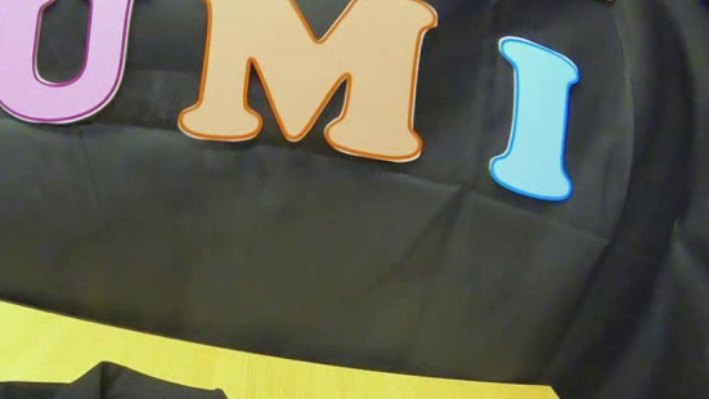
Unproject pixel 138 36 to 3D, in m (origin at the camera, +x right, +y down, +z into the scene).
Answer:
(-0.281, -0.300, 0.546)

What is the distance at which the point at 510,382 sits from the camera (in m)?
0.736

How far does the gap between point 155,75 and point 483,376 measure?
2.609 feet

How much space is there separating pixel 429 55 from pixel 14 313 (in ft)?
2.720

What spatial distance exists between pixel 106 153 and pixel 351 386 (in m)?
0.550

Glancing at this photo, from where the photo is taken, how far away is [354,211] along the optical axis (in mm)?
648

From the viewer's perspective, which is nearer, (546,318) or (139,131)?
(139,131)

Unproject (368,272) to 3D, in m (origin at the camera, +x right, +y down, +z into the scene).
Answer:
(0.023, 0.126, 0.667)

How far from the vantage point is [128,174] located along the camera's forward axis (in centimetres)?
58.2

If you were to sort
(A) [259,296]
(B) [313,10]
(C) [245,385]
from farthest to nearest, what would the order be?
(A) [259,296] → (B) [313,10] → (C) [245,385]

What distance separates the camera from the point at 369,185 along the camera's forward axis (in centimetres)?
64.6

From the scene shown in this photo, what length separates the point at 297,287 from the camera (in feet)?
2.142

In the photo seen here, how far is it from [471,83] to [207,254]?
20.72 inches

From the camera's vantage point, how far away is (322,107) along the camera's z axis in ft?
2.013

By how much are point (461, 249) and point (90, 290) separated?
626mm

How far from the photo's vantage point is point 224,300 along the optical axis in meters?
0.638

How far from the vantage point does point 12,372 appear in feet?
1.203

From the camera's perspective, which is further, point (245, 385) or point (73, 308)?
point (73, 308)

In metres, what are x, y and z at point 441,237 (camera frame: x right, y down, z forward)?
(0.141, 0.059, 0.675)

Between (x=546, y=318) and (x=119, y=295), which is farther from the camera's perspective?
(x=546, y=318)

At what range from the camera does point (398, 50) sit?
0.614 meters

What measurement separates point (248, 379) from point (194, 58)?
1.737ft

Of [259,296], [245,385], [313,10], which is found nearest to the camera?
[245,385]
